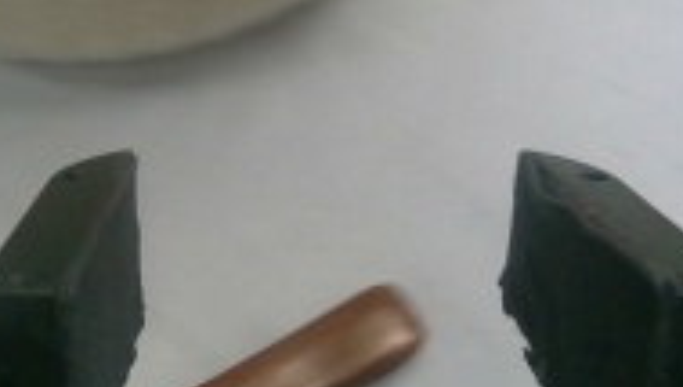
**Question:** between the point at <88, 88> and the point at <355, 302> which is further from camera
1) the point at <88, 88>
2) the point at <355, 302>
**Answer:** 1

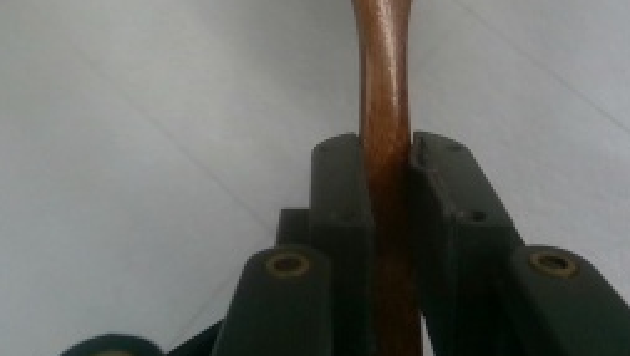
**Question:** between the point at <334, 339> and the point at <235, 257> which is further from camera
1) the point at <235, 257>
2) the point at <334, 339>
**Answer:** 1

